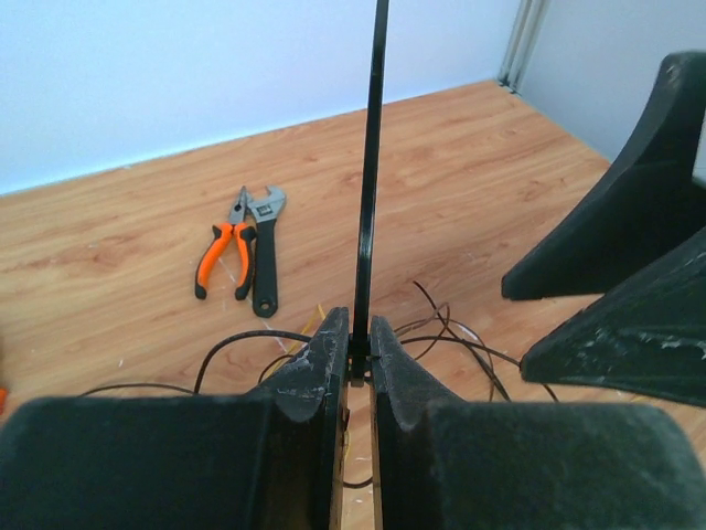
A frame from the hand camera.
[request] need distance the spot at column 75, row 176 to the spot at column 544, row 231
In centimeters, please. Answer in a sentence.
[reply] The real-world distance between the spot at column 75, row 176 and the spot at column 544, row 231 is approximately 60.3 centimeters.
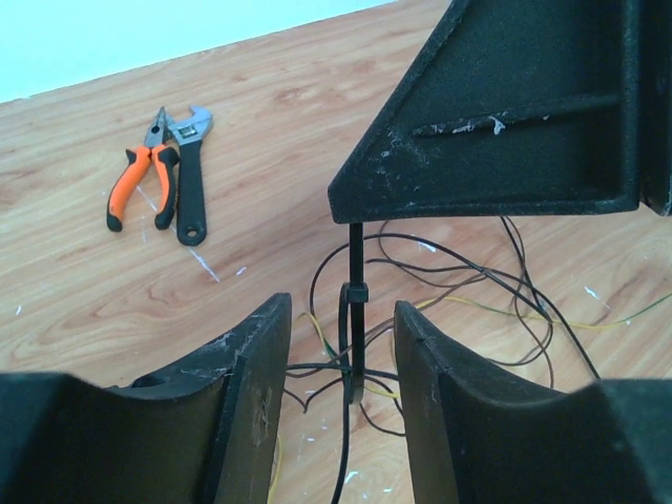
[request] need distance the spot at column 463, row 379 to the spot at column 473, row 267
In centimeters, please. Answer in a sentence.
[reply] The real-world distance between the spot at column 463, row 379 and the spot at column 473, row 267 is approximately 28.3 centimeters.
